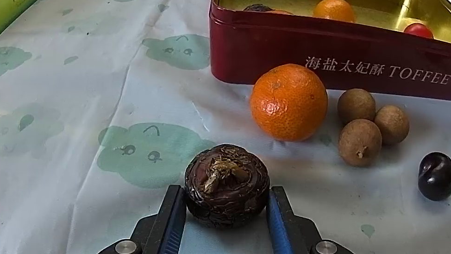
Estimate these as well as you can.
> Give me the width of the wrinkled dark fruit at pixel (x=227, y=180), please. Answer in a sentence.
It measures about 3.5 cm.
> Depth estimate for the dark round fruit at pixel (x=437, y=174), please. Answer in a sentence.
The depth is 11.8 cm.
